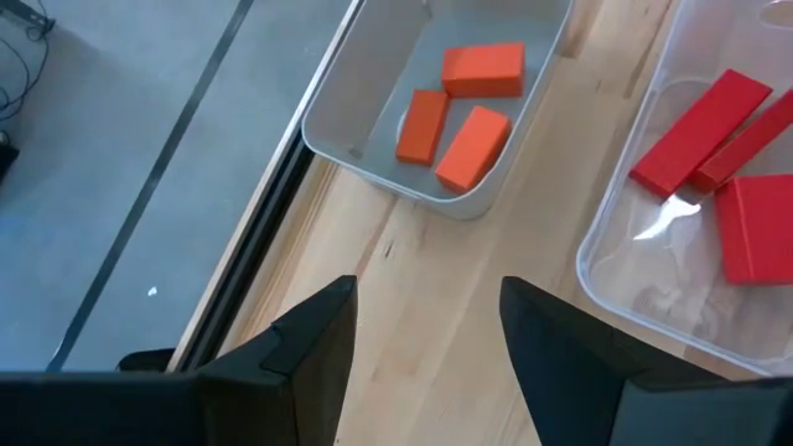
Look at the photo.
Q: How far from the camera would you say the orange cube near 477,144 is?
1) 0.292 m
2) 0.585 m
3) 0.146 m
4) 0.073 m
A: 1
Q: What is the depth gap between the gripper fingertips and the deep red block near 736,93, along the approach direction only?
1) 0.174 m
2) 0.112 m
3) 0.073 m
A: 1
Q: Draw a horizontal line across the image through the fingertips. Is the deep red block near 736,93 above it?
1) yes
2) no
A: 1
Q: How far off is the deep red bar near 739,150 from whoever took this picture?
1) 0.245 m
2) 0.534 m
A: 1
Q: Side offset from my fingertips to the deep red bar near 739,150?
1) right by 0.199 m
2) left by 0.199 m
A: 1
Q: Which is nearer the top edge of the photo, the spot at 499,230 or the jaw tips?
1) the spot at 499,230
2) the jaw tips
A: 1
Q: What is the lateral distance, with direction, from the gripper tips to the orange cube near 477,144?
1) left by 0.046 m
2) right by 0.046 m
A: 2
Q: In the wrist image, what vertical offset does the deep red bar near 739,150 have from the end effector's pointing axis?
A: Up by 0.016 m
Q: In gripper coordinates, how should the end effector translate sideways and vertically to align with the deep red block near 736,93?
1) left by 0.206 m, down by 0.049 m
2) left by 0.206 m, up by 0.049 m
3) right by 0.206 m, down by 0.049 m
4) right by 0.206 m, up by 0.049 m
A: 4
